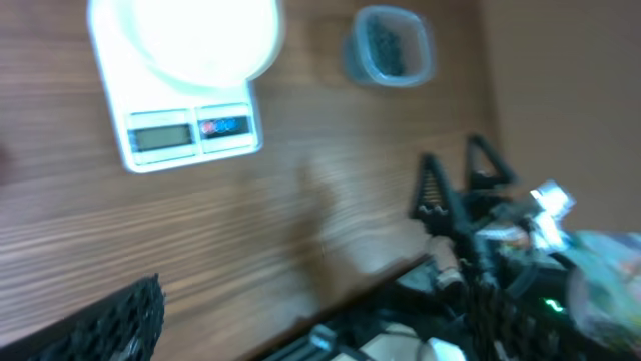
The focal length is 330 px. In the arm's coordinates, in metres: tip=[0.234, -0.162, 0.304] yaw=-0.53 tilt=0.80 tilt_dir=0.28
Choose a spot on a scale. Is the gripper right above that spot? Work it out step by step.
Scale: pixel (185, 124)
Spot straight below the gripper: (150, 232)
Offset right in the image ~ 0.026 m
Offset up in the image ~ 0.121 m
Image right, in the arm's axes = (cos(yaw), sin(yaw)) = (cos(-0.53), sin(-0.53)) = (0.863, -0.506)
Image up, in the arm's axes = (-sin(yaw), cos(yaw)) = (0.506, 0.863)
Move = offset right * image right + offset up * image up = 0.026 * (0.863, -0.506) + 0.121 * (0.506, 0.863) = (0.084, 0.091) m
Target = tip + move = (0.234, -0.162) + (0.084, 0.091) = (0.318, -0.071) m
Distance to move = sqrt(0.084**2 + 0.091**2) = 0.124 m
Lined up (within 0.02 m)? 0.124 >= 0.02, so no
